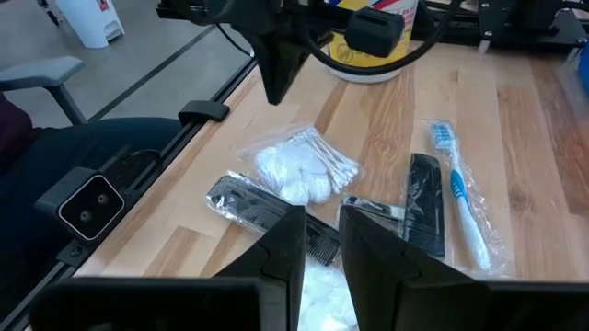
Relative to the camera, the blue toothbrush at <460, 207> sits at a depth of ten inches.
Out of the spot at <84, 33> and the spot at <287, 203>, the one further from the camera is the spot at <84, 33>.
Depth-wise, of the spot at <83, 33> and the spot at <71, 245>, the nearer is the spot at <71, 245>.
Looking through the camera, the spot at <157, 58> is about eighty-six inches away.
